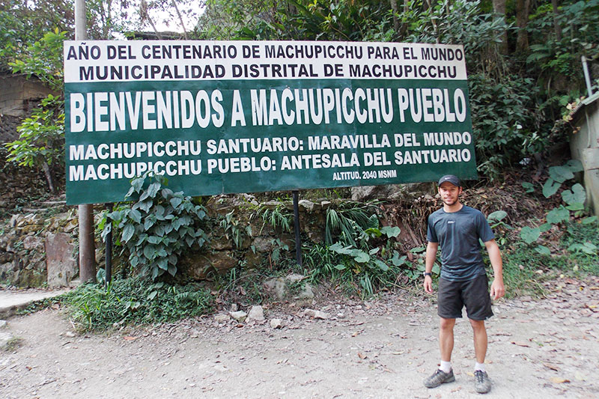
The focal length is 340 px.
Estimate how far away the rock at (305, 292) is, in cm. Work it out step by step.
Edges: (298, 295), (314, 295)
True size ≈ 21.6 cm
Apparent size = 314 - 298 = 16 px
Depth = focal length × true size / apparent size = 340 × 21.6 / 16 = 459.0 cm
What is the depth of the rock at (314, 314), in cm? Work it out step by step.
Edges: (303, 312), (328, 316)
True size ≈ 32.1 cm
Apparent size = √((328 - 303)² + (316 - 312)²) = 25 px
Depth = focal length × true size / apparent size = 340 × 32.1 / 25 = 436.6 cm
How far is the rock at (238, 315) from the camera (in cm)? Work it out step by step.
Edges: (230, 316), (247, 314)
True size ≈ 20.7 cm
Apparent size = √((247 - 230)² + (316 - 314)²) = 17 px
Depth = focal length × true size / apparent size = 340 × 20.7 / 17 = 414.0 cm
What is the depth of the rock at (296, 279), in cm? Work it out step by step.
Edges: (285, 279), (304, 277)
True size ≈ 27.2 cm
Apparent size = √((304 - 285)² + (279 - 277)²) = 19 px
Depth = focal length × true size / apparent size = 340 × 27.2 / 19 = 486.7 cm
